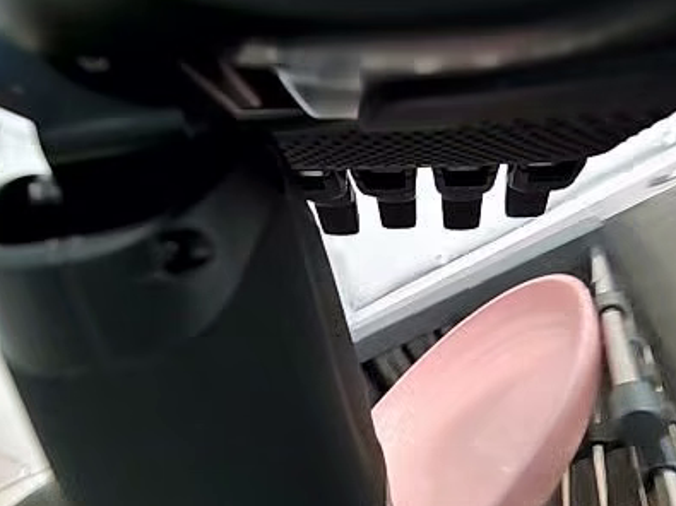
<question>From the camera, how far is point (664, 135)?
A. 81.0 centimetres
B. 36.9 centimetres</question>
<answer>B. 36.9 centimetres</answer>
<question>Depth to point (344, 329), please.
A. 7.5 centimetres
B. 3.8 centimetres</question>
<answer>A. 7.5 centimetres</answer>
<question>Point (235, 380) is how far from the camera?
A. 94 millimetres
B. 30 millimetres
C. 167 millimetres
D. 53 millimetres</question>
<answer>D. 53 millimetres</answer>
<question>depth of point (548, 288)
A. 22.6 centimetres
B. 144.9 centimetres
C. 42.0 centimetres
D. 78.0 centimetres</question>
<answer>A. 22.6 centimetres</answer>
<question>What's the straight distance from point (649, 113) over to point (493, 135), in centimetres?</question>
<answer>2.0 centimetres</answer>
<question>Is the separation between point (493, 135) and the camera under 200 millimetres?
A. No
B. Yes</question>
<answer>B. Yes</answer>
